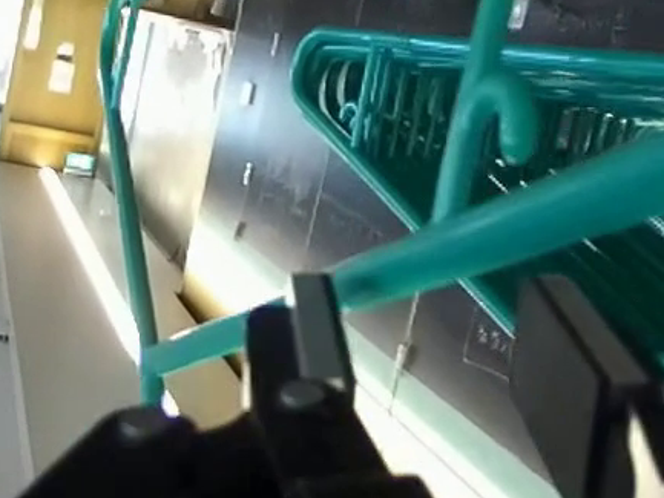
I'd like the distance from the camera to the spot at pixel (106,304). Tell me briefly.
Somewhere near 17.9 feet.
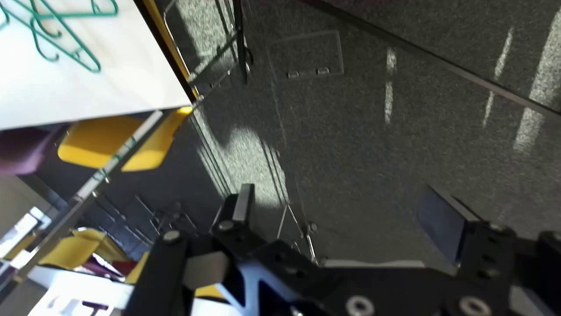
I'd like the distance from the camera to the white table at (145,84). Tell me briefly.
Somewhere near 2.5 feet.
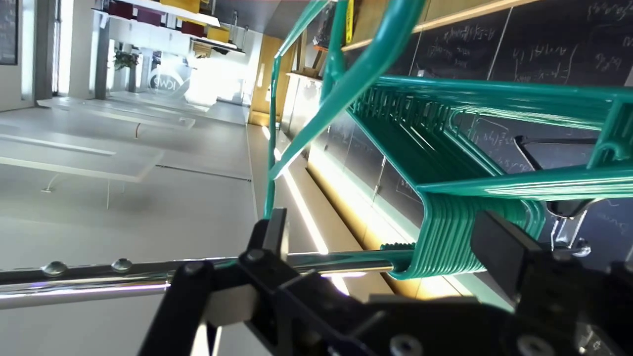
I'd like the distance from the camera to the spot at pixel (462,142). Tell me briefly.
Somewhere near 1.8 feet.
